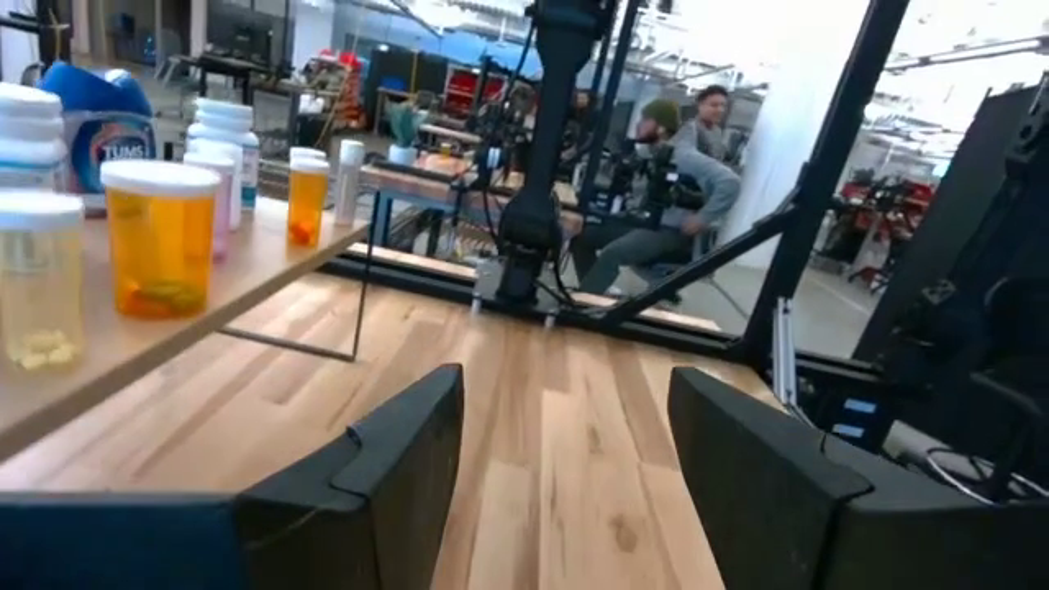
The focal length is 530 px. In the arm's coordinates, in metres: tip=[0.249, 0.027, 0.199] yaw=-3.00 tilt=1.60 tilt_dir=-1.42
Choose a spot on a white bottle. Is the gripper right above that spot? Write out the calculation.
White bottle: pixel (30, 107)
Spot straight below the gripper: below the image
Error right in the image ≈ -0.250 m
Error up in the image ≈ 0.160 m
Image right, in the arm's axes = (cos(yaw), sin(yaw)) = (cos(-3.00), sin(-3.00)) = (-0.990, -0.141)
Image up, in the arm's axes = (-sin(yaw), cos(yaw)) = (0.141, -0.990)
Move = error right · image right + error up · image up = -0.250 · (-0.990, -0.141) + 0.160 · (0.141, -0.990) = (0.270, -0.123) m
Goal = tip + move = (0.249, 0.027) + (0.270, -0.123) = (0.519, -0.096) m
Distance to move = √(0.270² + (-0.123)²) = 0.297 m
Lined up (within 0.02 m)? 0.297 ≥ 0.02, so no
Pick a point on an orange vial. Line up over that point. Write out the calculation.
Orange vial: pixel (158, 190)
Spot straight below the gripper: below the image
Error right in the image ≈ -0.170 m
Error up in the image ≈ 0.126 m
Image right, in the arm's axes = (cos(yaw), sin(yaw)) = (cos(-3.00), sin(-3.00)) = (-0.990, -0.141)
Image up, in the arm's axes = (-sin(yaw), cos(yaw)) = (0.141, -0.990)
Move = error right · image right + error up · image up = -0.170 · (-0.990, -0.141) + 0.126 · (0.141, -0.990) = (0.186, -0.101) m
Goal = tip + move = (0.249, 0.027) + (0.186, -0.101) = (0.435, -0.074) m
Distance to move = √(0.186² + (-0.101)²) = 0.212 m
Lined up to begin with (within 0.02 m)? 0.212 ≥ 0.02, so no
